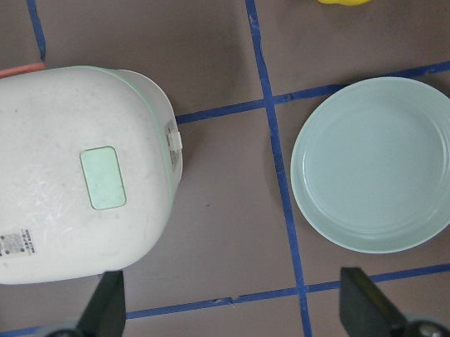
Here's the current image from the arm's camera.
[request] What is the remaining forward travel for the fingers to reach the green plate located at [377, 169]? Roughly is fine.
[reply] roughly 11in
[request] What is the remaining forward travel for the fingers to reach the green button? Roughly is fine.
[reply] roughly 5in
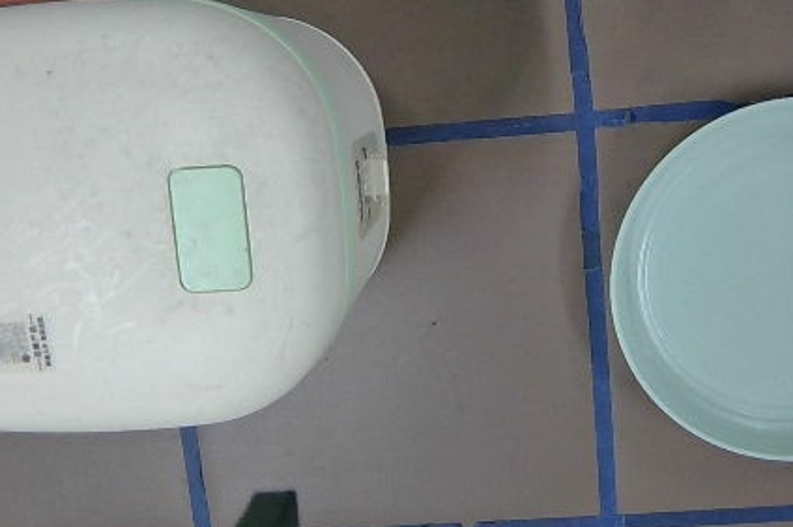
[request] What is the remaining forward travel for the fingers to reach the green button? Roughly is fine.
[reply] roughly 6in
